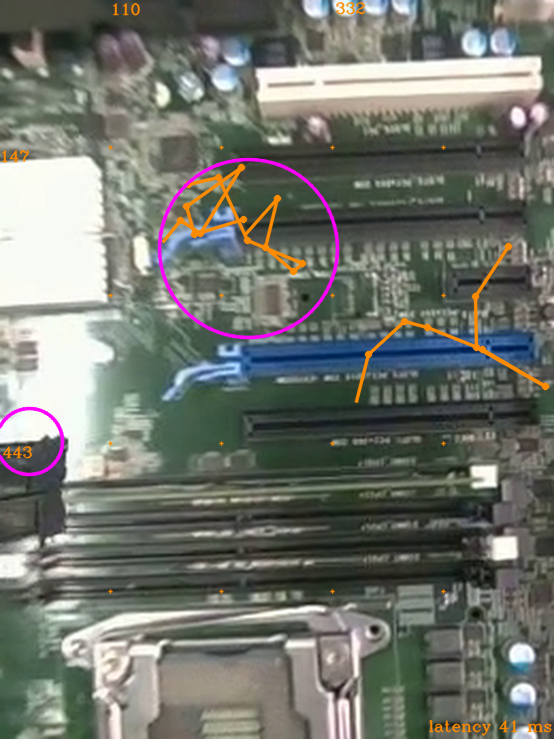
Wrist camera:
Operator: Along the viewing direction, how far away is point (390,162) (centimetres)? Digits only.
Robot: 26.7
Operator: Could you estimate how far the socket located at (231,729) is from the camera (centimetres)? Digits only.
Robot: 25.6
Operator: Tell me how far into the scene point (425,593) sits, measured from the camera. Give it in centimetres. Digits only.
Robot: 25.7
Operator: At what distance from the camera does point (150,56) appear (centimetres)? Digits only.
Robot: 27.8
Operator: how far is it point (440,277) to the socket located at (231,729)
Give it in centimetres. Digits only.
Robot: 15.7
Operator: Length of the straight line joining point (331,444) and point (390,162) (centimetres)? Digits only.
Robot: 9.0
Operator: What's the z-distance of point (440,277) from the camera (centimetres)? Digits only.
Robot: 26.5
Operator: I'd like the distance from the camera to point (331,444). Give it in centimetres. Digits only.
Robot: 26.3
